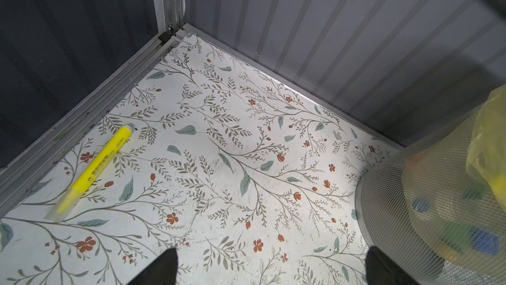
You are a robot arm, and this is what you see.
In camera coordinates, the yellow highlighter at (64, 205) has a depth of 22.0 cm.
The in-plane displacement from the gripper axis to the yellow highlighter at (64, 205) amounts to 23.9 cm left and 6.5 cm down.
